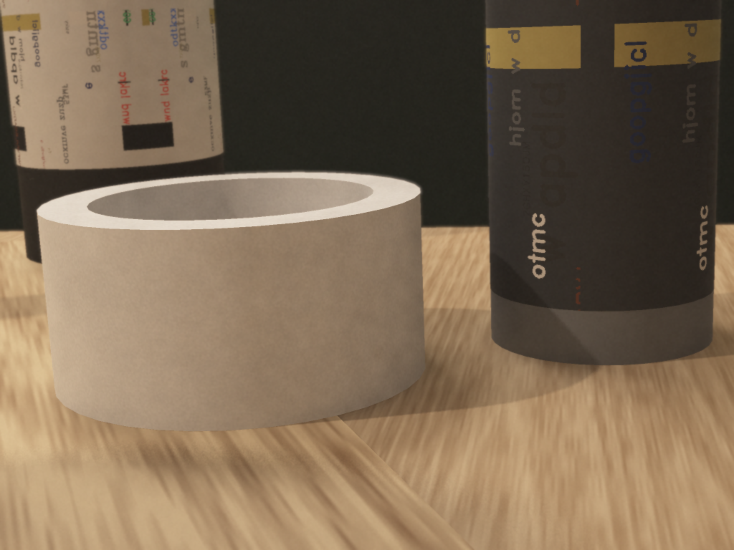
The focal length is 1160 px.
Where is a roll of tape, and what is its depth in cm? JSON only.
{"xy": [234, 298], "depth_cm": 26.5}
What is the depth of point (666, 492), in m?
0.227
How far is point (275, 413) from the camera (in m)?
0.272
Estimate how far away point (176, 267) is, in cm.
26.4
